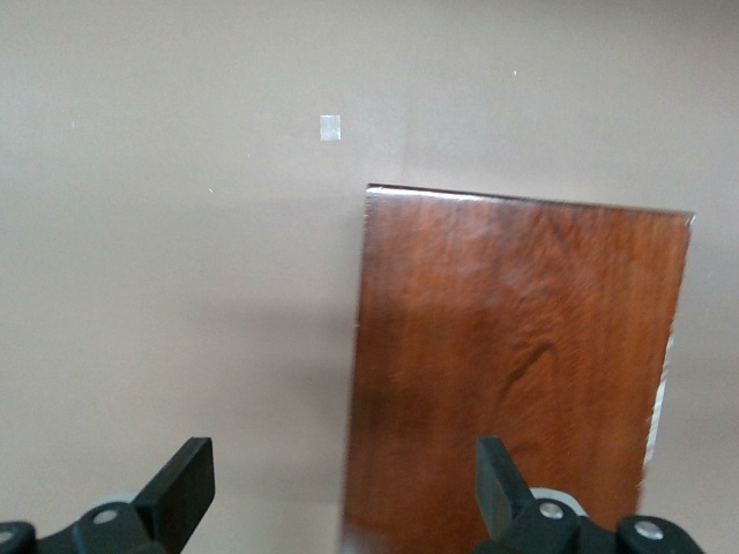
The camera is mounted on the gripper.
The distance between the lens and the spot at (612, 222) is 34.7 cm.
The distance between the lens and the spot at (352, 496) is 38.2 cm.
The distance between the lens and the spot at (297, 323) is 57.5 cm.
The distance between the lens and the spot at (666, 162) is 54.3 cm.
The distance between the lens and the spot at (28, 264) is 56.7 cm.
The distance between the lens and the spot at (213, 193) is 55.2 cm.
